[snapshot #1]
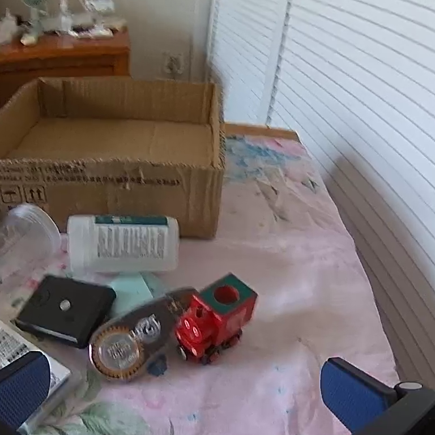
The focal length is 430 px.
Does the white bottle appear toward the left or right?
Left.
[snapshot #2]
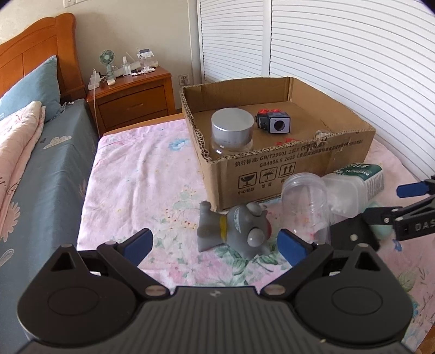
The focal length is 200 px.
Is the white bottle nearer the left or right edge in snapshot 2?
Right.
